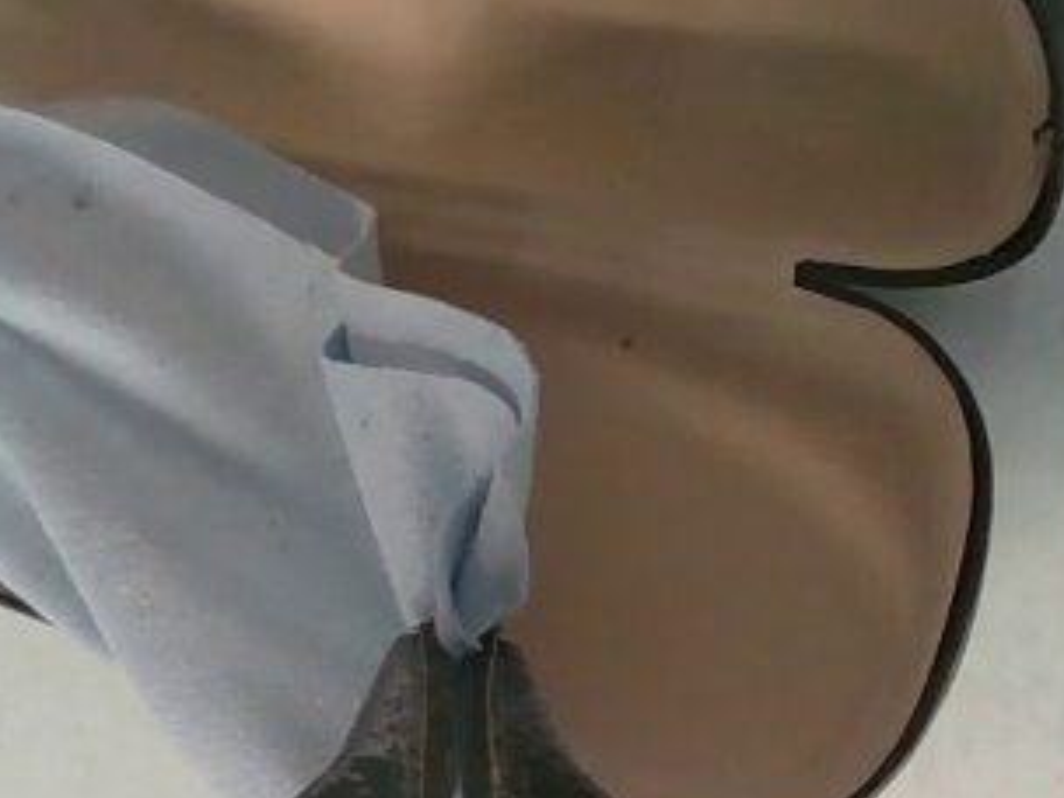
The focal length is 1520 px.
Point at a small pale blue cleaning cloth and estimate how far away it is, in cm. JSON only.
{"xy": [218, 460], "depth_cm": 15.1}
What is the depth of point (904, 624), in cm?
15.7
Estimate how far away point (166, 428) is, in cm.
15.3
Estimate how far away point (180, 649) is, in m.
0.158
